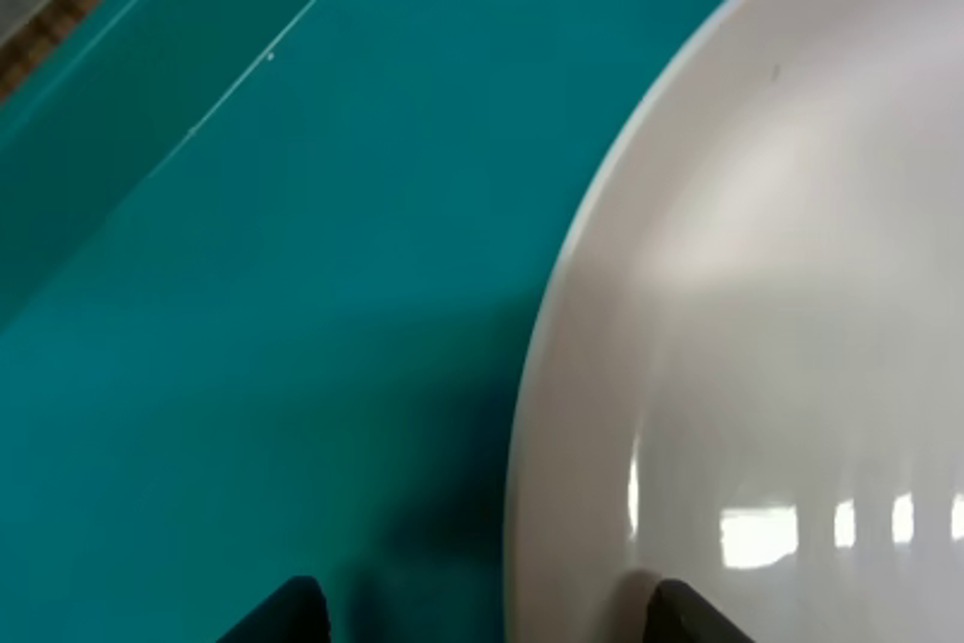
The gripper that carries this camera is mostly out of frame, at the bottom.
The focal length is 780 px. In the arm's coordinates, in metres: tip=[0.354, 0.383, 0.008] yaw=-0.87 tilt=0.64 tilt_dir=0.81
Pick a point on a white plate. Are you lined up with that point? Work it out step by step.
White plate: at (922, 269)
Going straight down, the gripper lands at: (488, 609)
Gap right in the image: about 0.059 m
Gap up in the image: about 0.047 m
Image right, in the arm's axes = (cos(yaw), sin(yaw)) = (cos(-0.87), sin(-0.87)) = (0.645, -0.764)
Image up, in the arm's axes = (-sin(yaw), cos(yaw)) = (0.764, 0.645)
Move = gap right * image right + gap up * image up = 0.059 * (0.645, -0.764) + 0.047 * (0.764, 0.645) = (0.074, -0.015) m
New position = tip + move = (0.354, 0.383) + (0.074, -0.015) = (0.428, 0.368) m
Length of the move = sqrt(0.074^2 + (-0.015)^2) = 0.076 m
Lined up (within 0.02 m)? 0.076 >= 0.02, so no
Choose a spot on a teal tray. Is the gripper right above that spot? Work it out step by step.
Teal tray: at (157, 437)
Going straight down, the gripper lands at: (488, 609)
Gap right in the image: about -0.050 m
Gap up in the image: about 0.024 m
Image right, in the arm's axes = (cos(yaw), sin(yaw)) = (cos(-0.87), sin(-0.87)) = (0.645, -0.764)
Image up, in the arm's axes = (-sin(yaw), cos(yaw)) = (0.764, 0.645)
Move = gap right * image right + gap up * image up = -0.050 * (0.645, -0.764) + 0.024 * (0.764, 0.645) = (-0.014, 0.054) m
New position = tip + move = (0.354, 0.383) + (-0.014, 0.054) = (0.340, 0.437) m
Length of the move = sqrt((-0.014)^2 + 0.054^2) = 0.056 m
Lined up (within 0.02 m)? 0.056 >= 0.02, so no
